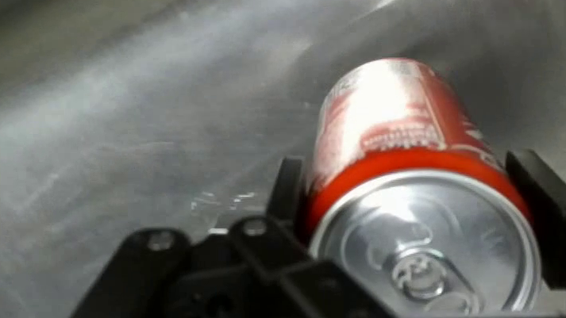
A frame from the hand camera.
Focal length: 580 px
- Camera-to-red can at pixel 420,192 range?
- Approx. 5.0 inches.
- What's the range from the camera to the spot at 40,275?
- Approx. 11.2 inches.
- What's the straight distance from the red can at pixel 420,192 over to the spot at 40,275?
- Approx. 8.6 inches.
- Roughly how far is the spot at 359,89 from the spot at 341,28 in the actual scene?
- Approx. 2.4 inches.
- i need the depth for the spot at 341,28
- Approx. 9.0 inches.
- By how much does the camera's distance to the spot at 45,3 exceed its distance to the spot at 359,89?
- Approx. 2.2 inches.
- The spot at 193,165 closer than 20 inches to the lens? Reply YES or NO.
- YES.
